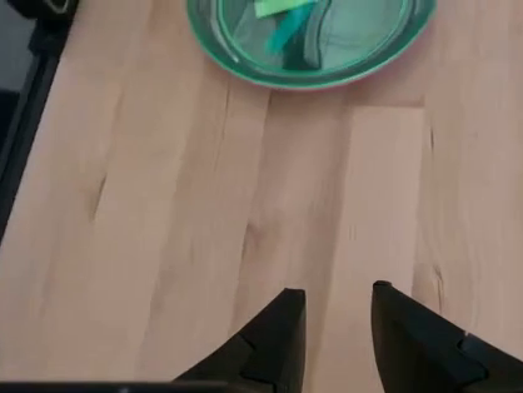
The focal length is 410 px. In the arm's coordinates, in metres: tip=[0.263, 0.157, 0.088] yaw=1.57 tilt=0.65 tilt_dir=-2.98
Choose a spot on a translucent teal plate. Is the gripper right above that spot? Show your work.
Translucent teal plate: pixel (317, 45)
Going straight down, the gripper lands at: (350, 318)
Error right in the image ≈ -0.015 m
Error up in the image ≈ 0.159 m
Image right, in the arm's axes = (cos(yaw), sin(yaw)) = (cos(1.57), sin(1.57)) = (0.001, 1.000)
Image up, in the arm's axes = (-sin(yaw), cos(yaw)) = (-1.000, 0.001)
Move = error right · image right + error up · image up = -0.015 · (0.001, 1.000) + 0.159 · (-1.000, 0.001) = (-0.159, -0.015) m
New position = tip + move = (0.263, 0.157) + (-0.159, -0.015) = (0.104, 0.142) m
Distance to move = √((-0.159)² + (-0.015)²) = 0.160 m
Lined up (within 0.02 m)? 0.160 ≥ 0.02, so no
